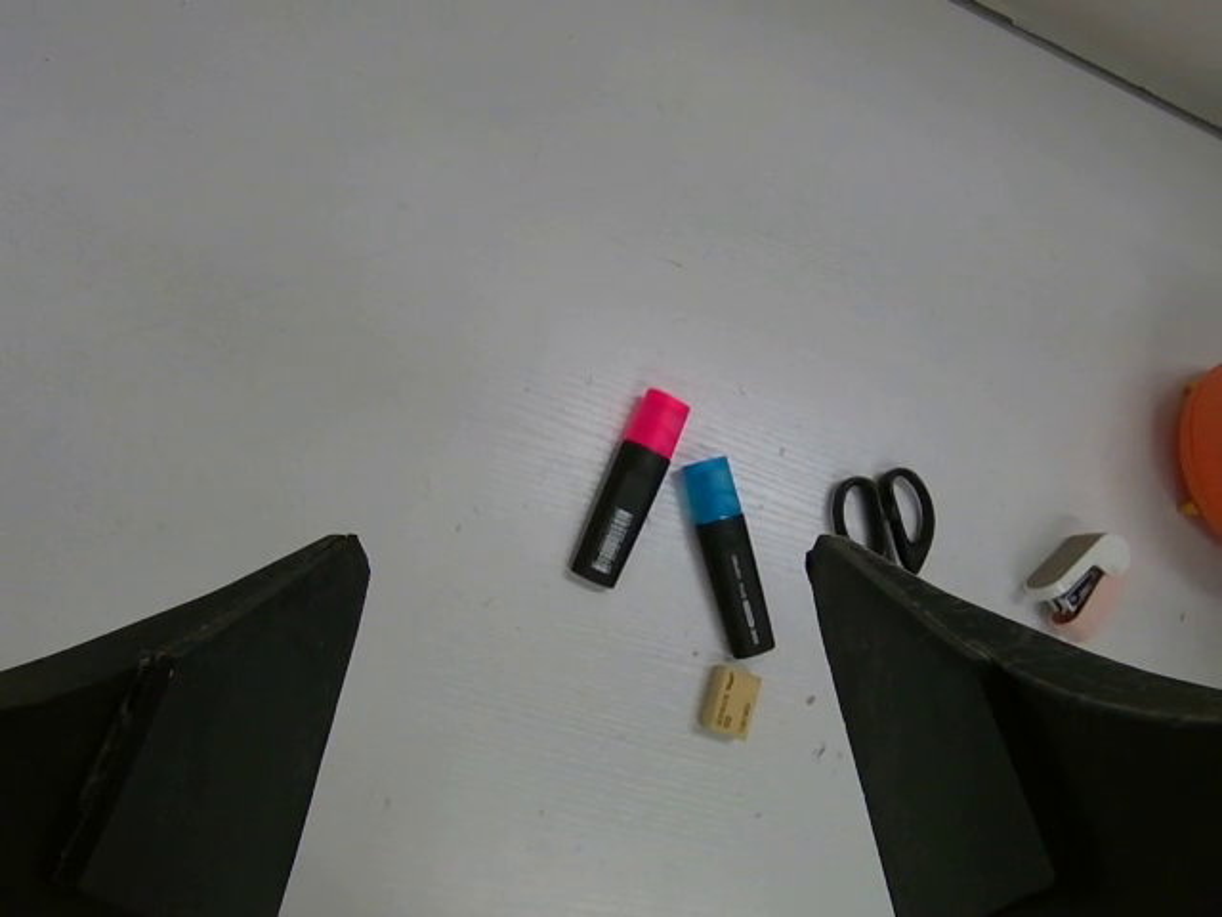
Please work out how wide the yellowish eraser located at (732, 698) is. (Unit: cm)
The yellowish eraser located at (732, 698): about 2.6 centimeters.

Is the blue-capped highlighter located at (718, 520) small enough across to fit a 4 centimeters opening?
yes

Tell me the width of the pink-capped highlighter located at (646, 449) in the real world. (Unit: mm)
Somewhere near 26 millimeters.

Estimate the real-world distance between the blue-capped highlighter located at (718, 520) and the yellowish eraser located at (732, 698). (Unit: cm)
Close to 8.9 centimeters.

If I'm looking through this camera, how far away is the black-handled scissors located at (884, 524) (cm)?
It's 42.3 centimeters away.

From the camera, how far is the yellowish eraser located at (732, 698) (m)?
Roughly 0.375 meters.

